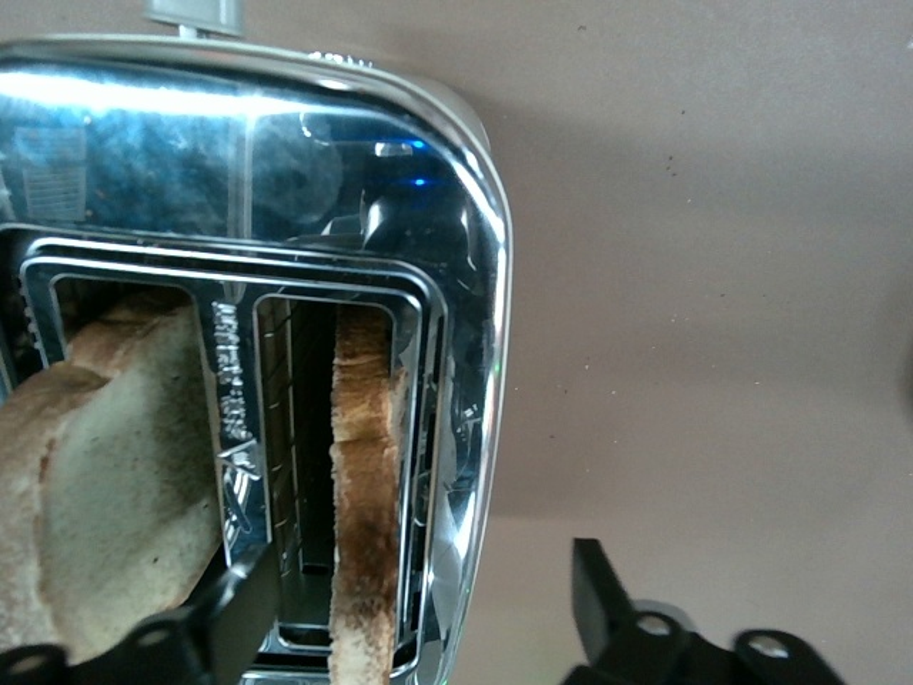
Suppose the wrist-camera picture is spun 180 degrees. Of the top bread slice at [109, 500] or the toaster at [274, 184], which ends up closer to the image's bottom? the toaster
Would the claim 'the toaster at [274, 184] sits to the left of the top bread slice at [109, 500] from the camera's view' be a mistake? yes
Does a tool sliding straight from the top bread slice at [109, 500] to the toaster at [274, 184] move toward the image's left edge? no
